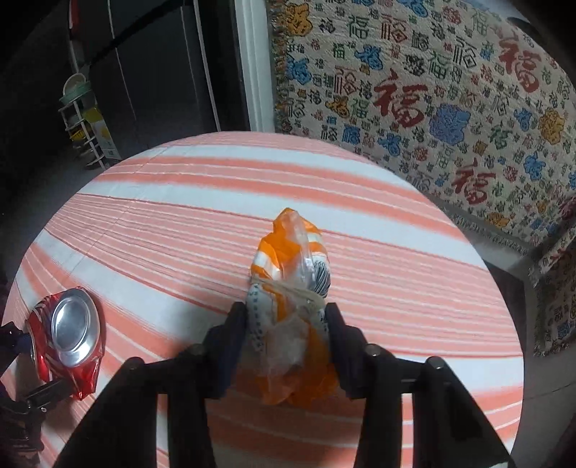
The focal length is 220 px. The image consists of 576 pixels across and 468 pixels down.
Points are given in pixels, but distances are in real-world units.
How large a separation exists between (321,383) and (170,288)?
12.0cm

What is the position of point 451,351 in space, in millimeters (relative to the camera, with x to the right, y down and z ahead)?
(117, 72, 109)

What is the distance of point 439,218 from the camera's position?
0.18 metres

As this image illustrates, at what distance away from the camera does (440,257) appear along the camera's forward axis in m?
0.15

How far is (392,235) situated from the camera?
6.50 inches

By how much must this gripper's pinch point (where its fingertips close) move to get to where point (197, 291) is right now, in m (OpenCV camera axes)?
(-0.061, -0.007, 0.014)

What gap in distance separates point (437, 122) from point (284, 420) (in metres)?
0.54

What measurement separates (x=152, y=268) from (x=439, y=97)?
537mm

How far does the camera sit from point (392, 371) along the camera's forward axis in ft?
0.21

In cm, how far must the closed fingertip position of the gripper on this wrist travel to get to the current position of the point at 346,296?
4.2

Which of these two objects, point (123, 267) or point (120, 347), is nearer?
point (120, 347)

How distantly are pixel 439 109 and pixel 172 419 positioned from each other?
54.6 cm

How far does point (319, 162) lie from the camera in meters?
0.22

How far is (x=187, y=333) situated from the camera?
0.13m

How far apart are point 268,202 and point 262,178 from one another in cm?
3.4

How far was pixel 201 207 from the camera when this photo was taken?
189 millimetres

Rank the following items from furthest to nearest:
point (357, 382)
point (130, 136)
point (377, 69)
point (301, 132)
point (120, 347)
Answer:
1. point (130, 136)
2. point (301, 132)
3. point (377, 69)
4. point (120, 347)
5. point (357, 382)

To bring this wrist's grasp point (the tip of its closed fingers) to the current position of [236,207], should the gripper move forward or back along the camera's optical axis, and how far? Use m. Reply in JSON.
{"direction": "forward", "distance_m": 0.057}

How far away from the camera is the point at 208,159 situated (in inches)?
9.14

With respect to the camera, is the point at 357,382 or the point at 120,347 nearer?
the point at 357,382

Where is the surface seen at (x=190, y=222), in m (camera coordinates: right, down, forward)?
(-0.080, -0.023, 0.179)

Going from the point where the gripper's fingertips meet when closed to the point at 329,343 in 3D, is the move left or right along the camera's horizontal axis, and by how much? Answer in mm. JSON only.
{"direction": "right", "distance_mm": 20}

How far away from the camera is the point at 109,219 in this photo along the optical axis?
0.622ft

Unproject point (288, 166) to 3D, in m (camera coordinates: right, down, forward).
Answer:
(0.005, -0.085, 0.217)

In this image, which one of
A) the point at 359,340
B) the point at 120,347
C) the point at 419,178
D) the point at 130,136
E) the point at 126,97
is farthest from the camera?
the point at 130,136

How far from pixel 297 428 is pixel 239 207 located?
6.72 inches

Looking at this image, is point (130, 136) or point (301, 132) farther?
point (130, 136)
